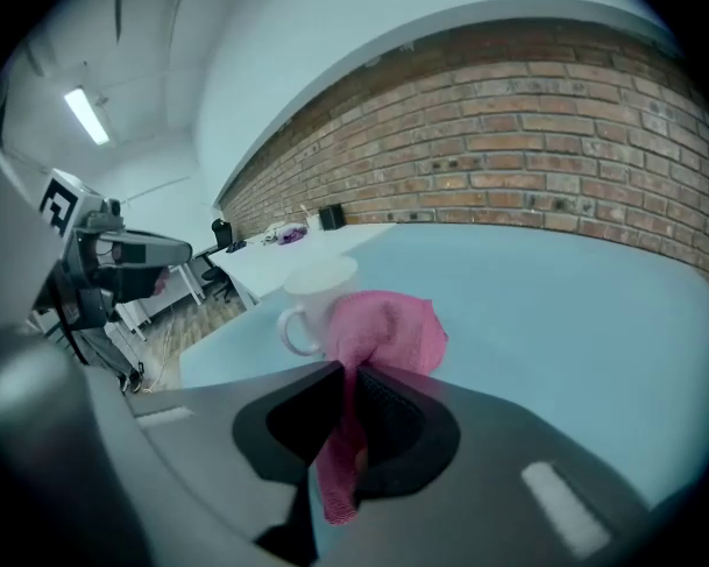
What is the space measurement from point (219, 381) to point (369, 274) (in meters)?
0.30

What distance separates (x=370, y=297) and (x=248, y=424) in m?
0.10

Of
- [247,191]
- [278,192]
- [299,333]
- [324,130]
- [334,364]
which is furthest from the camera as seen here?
[247,191]

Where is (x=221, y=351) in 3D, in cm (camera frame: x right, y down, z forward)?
(-21.3, 11.0, 23.4)

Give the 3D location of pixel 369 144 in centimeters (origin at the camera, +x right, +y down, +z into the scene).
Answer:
(6.1, -54.8, 58.7)

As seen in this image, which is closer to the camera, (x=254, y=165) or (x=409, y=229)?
(x=409, y=229)

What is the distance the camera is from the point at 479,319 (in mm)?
182

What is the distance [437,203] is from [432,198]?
2.3 centimetres

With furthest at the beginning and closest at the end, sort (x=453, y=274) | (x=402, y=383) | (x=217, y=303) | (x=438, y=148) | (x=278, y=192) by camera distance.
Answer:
(x=217, y=303) → (x=278, y=192) → (x=438, y=148) → (x=453, y=274) → (x=402, y=383)

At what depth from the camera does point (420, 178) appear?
542mm

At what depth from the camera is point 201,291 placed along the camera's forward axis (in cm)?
249.7

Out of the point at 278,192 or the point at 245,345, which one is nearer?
the point at 245,345

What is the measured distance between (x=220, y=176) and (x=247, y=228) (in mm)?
736

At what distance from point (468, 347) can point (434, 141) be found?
61.3 centimetres

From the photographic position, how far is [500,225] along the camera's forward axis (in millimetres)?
446

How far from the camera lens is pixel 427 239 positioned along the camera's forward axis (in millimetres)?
455

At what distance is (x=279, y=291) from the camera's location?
364 millimetres

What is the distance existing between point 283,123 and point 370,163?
2.060 feet

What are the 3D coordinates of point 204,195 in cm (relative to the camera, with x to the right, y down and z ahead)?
(-264.4, -154.8, 232.9)

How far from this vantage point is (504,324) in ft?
0.54

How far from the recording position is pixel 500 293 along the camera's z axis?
207 millimetres

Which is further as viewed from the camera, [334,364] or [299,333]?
[299,333]

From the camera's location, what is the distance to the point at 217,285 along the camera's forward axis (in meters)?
2.78
